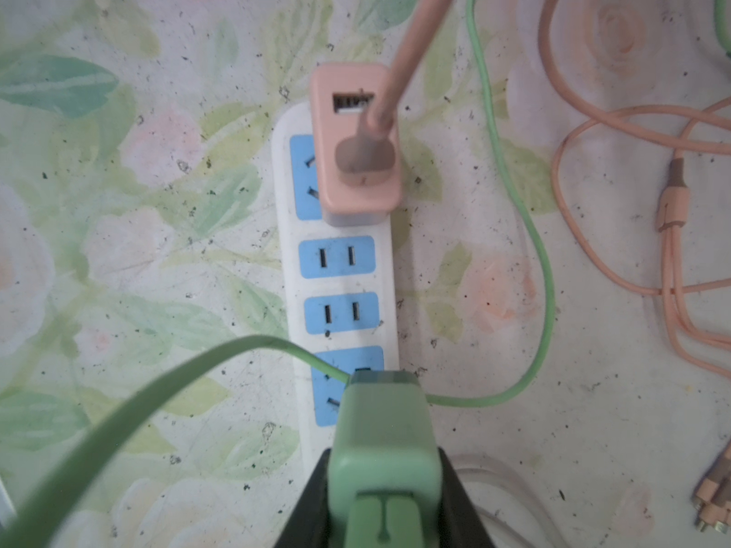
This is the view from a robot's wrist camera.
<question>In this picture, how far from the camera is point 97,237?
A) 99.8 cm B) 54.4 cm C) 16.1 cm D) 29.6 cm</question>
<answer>C) 16.1 cm</answer>
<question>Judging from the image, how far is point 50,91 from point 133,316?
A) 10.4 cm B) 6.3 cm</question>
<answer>A) 10.4 cm</answer>
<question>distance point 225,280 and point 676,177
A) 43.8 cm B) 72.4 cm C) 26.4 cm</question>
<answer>C) 26.4 cm</answer>
